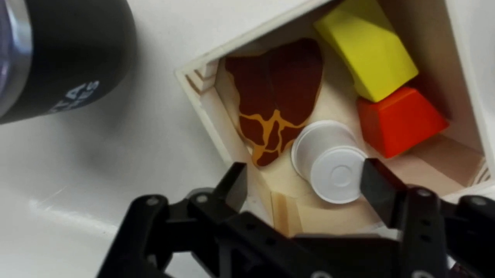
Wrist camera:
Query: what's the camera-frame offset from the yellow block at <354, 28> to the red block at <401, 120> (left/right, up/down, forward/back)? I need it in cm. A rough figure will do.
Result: 3 cm to the right, then 5 cm down, then 2 cm forward
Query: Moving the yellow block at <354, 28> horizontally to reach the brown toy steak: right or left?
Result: Left
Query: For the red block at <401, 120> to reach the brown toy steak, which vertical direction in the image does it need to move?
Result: Up
